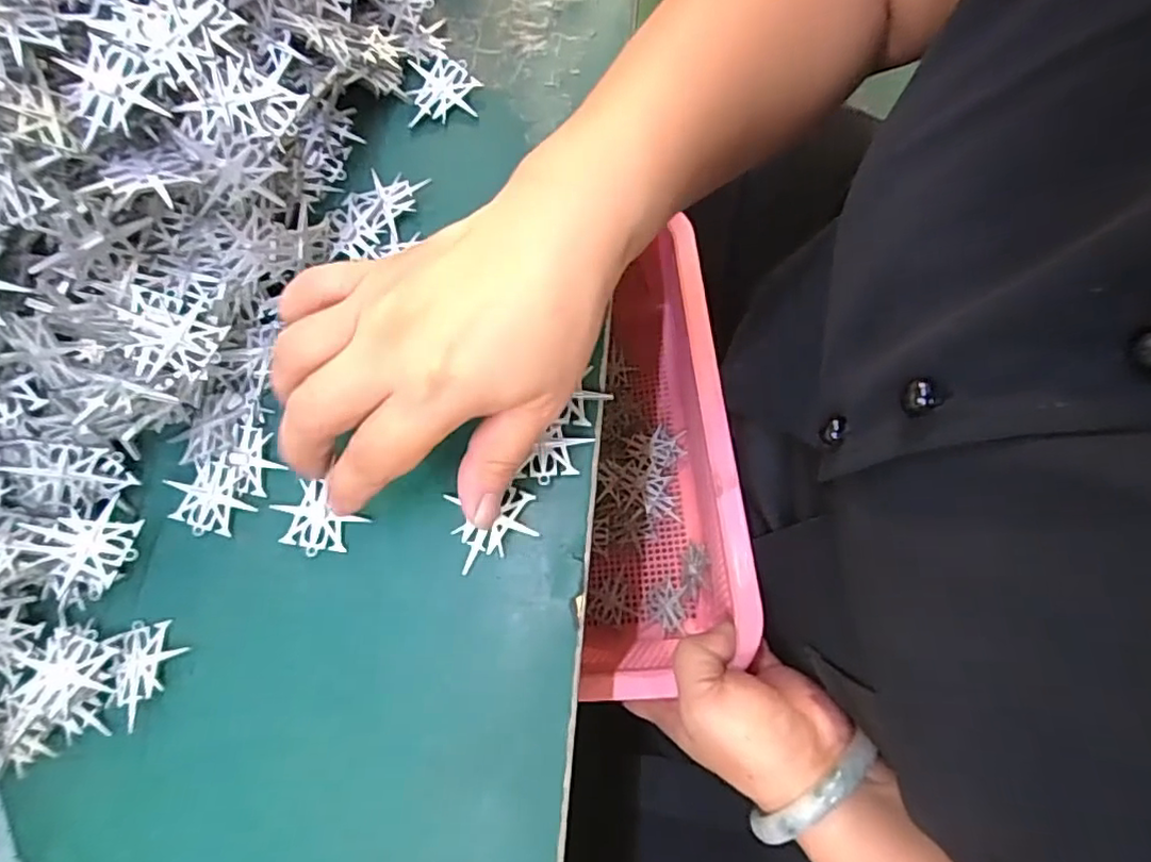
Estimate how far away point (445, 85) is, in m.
0.314
